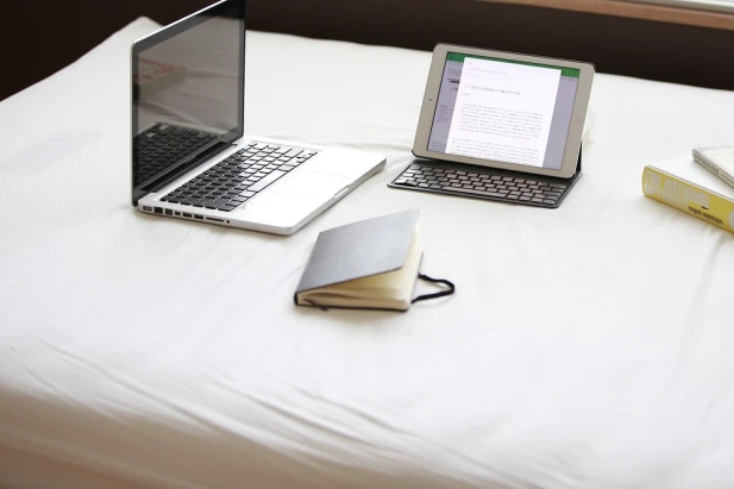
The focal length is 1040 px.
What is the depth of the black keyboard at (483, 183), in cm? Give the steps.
Opposite edges: (396, 176), (569, 190)
Physical size ≈ 28.9 cm
Size in the image = √((569 - 396)² + (190 - 176)²) = 174 px
Depth = focal length × physical size / size in the image = 1040 × 28.9 / 174 = 172.7 cm
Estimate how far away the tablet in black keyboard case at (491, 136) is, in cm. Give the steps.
Opposite edges: (419, 114), (583, 136)
Physical size ≈ 28.6 cm
Size in the image = √((583 - 419)² + (136 - 114)²) = 165 px
Depth = focal length × physical size / size in the image = 1040 × 28.6 / 165 = 180.3 cm
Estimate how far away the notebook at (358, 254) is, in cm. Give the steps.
Opposite edges: (307, 261), (420, 260)
Physical size ≈ 14.7 cm
Size in the image = √((420 - 307)² + (261 - 260)²) = 113 px
Depth = focal length × physical size / size in the image = 1040 × 14.7 / 113 = 135.3 cm
